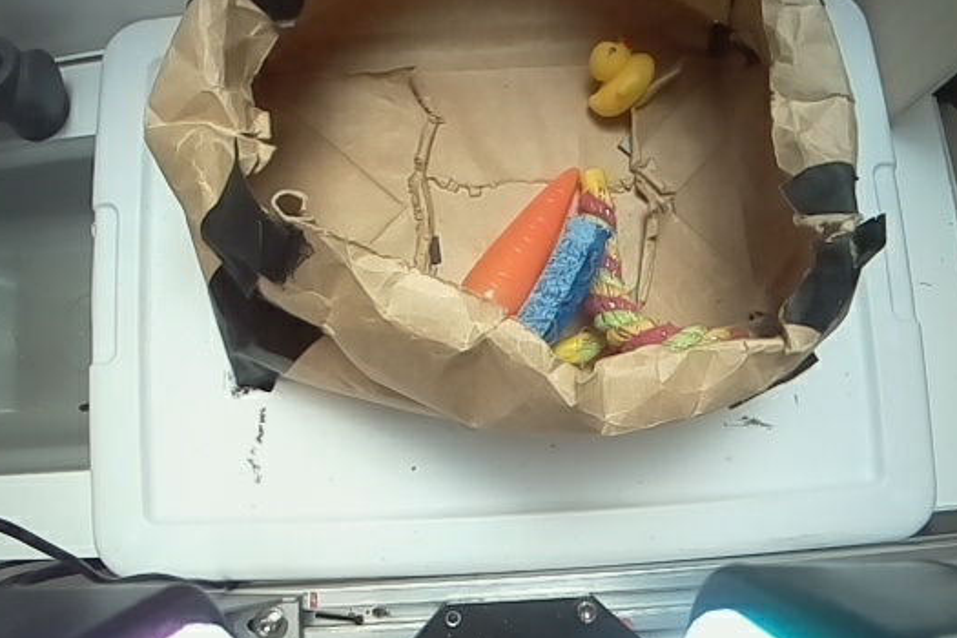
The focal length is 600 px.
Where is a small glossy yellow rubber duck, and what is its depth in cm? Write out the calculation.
Position in the image: (624, 72)
Edge pixels: (621, 44), (621, 112)
Apparent size = 112 - 44 = 68 px
True size ≈ 3.1 cm
Depth = focal length * true size / apparent size = 600 * 3.1 / 68 = 27.4 cm
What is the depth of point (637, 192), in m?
0.301
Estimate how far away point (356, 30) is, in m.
0.309
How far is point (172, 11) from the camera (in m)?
0.307
